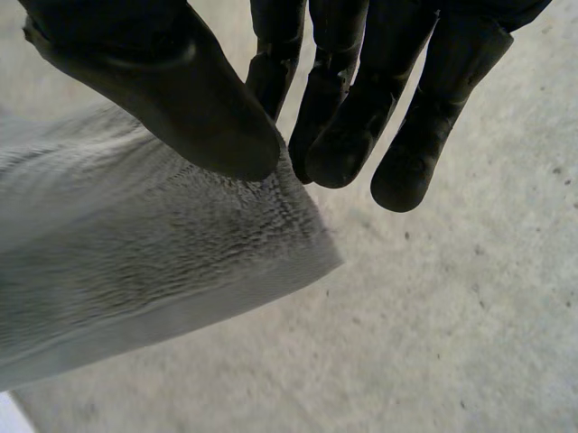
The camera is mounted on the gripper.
In this image, the depth of the spot at (220, 367) is roughly 0.520 metres.
The range from the camera to the spot at (313, 304) is 0.531 metres.
distance from the spot at (313, 304) to the spot at (536, 39) is roughly 0.588 metres
The spot at (536, 39) lies at roughly 0.605 metres from the camera.
